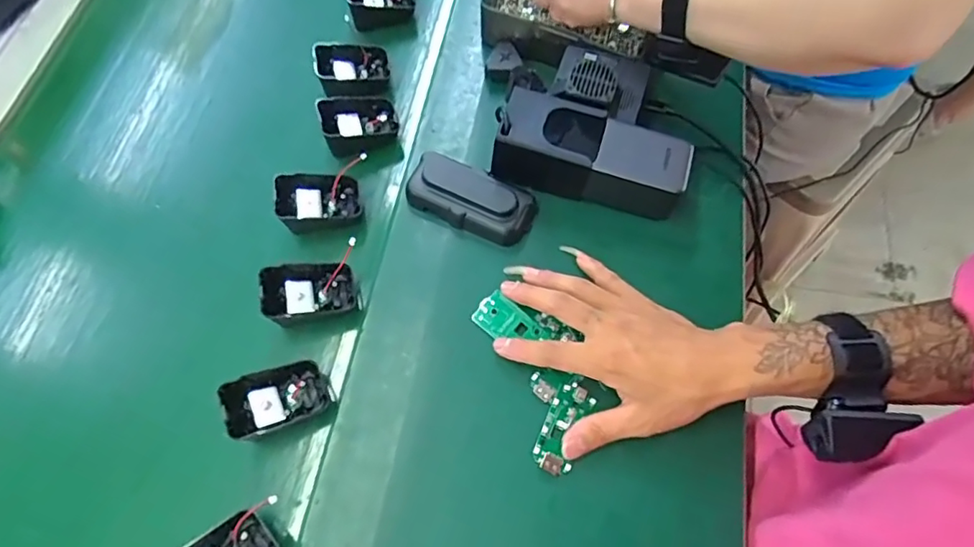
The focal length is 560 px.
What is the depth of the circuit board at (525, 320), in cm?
43.3
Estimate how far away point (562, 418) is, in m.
0.402
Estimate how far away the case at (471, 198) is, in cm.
46.6
